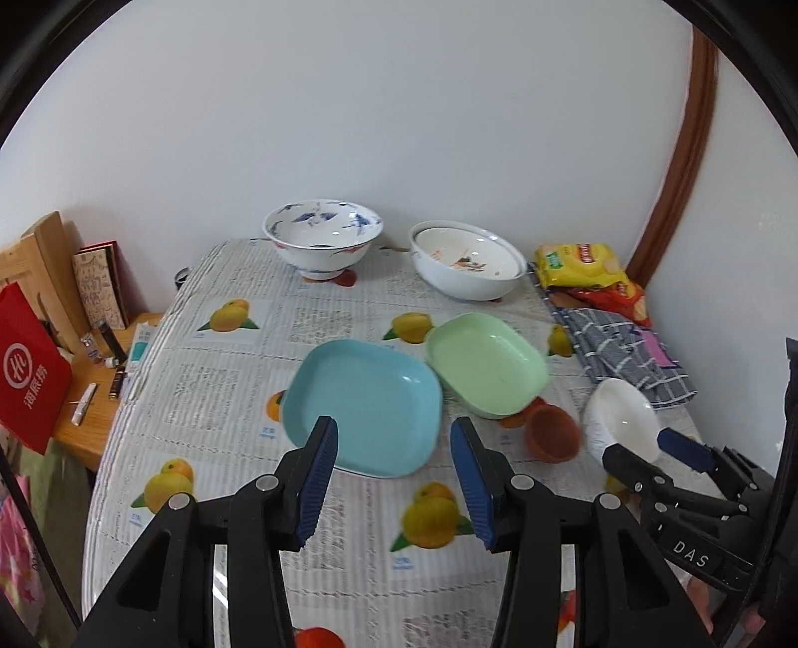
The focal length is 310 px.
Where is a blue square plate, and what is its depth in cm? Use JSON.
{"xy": [383, 399], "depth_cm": 30.9}
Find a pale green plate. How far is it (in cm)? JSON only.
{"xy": [480, 358], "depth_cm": 38.3}
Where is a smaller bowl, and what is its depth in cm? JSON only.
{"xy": [467, 261], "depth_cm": 53.3}
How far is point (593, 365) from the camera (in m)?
0.383
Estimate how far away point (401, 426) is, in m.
0.292
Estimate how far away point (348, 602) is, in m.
0.177
